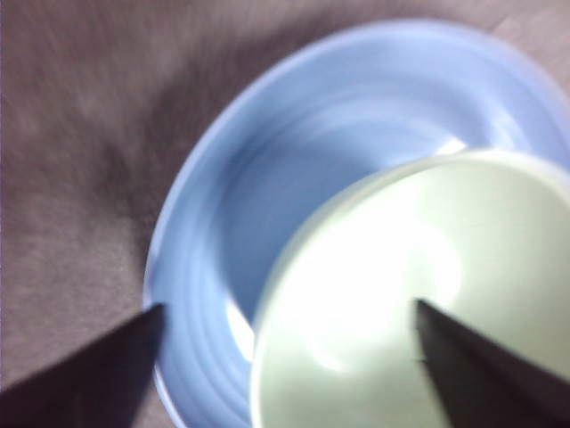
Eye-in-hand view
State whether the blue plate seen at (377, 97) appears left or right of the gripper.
right
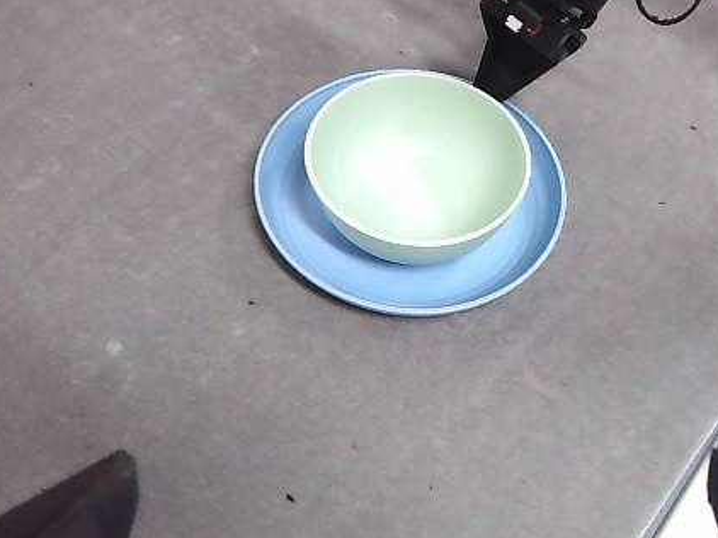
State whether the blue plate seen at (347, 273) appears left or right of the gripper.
left
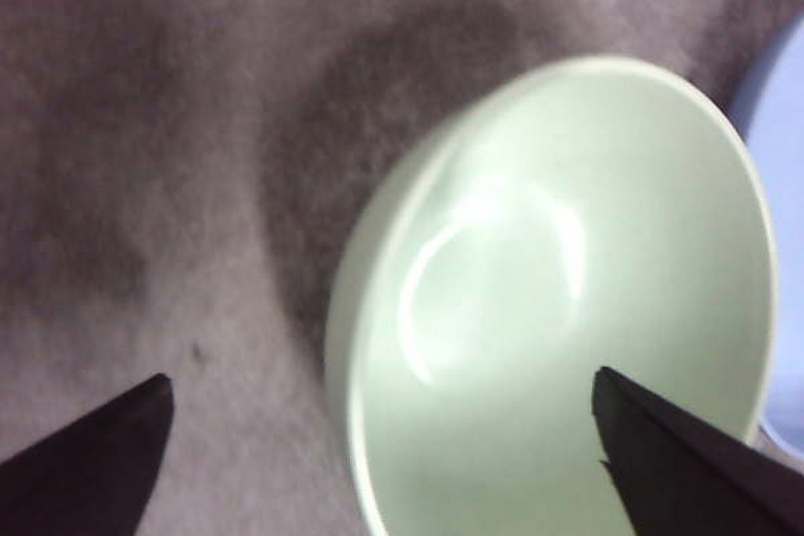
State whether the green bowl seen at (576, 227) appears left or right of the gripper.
right
